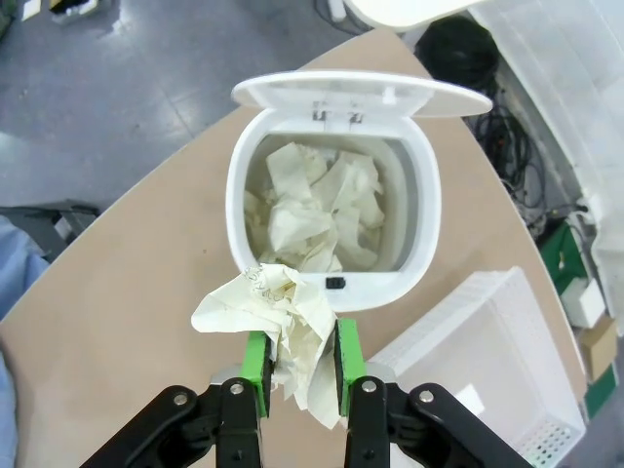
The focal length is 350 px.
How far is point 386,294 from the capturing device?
0.700 feet

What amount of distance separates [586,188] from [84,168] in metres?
2.066

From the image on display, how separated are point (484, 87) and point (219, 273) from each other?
1361 mm

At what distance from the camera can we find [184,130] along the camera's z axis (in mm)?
1178

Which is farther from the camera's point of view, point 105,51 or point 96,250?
point 105,51

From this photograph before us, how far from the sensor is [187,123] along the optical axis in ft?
3.866

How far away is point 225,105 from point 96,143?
52.3 centimetres

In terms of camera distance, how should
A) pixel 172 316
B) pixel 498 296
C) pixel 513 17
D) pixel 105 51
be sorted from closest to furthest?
pixel 172 316
pixel 498 296
pixel 513 17
pixel 105 51

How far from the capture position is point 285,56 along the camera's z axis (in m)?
1.212

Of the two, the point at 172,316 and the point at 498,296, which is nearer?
the point at 172,316

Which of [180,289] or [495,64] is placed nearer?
[180,289]

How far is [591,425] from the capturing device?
4.413ft

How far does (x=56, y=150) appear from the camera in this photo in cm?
111.2

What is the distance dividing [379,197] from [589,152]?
136.7cm

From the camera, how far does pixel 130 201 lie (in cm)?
32.3

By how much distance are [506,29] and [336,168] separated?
1.384 metres

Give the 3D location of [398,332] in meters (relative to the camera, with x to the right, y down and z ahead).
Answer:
(0.090, 0.095, 0.354)

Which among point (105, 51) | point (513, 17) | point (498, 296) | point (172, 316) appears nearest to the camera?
point (172, 316)

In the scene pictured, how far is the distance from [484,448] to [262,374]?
0.071m

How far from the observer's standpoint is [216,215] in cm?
33.3

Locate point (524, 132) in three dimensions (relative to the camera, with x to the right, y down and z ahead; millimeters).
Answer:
(911, -469, 1285)

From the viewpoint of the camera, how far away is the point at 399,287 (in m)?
0.215

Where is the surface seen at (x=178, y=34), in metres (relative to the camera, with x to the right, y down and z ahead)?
(-0.521, -0.809, 1.156)
